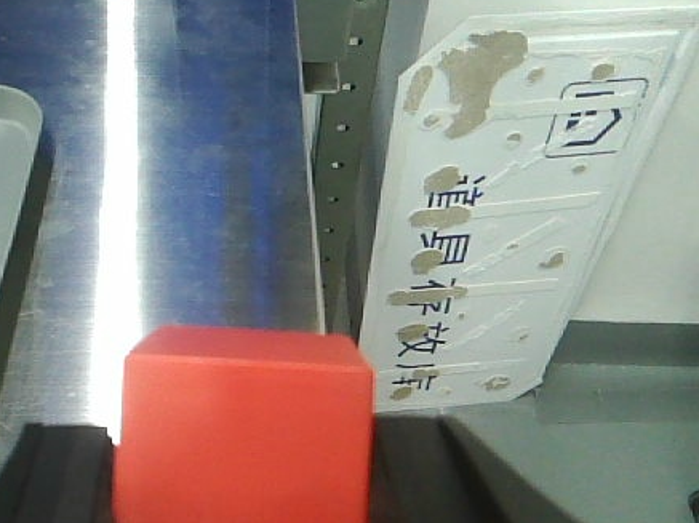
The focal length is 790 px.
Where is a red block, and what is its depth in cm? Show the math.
Position in the image: (243, 458)
Endpoints: (116, 462), (368, 476)
Size in the image = √((368 - 116)² + (476 - 462)²) = 252 px
Physical size ≈ 3.3 cm
Distance from the camera = focal length · physical size / size in the image = 790 · 3.3 / 252 = 10.3 cm
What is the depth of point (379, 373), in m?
1.15
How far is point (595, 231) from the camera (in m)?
0.99
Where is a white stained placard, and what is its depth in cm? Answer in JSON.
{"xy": [531, 114], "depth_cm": 85.3}
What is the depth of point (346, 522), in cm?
10.4
